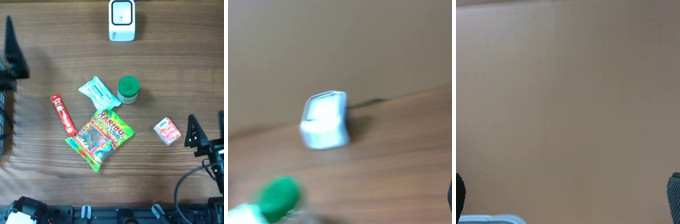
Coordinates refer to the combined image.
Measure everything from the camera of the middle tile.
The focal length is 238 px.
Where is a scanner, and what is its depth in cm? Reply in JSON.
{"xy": [325, 120], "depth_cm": 52.8}
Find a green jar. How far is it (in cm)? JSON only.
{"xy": [278, 195], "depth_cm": 31.1}
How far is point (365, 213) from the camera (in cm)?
33.6
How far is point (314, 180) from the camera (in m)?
0.453
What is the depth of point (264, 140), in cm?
73.5
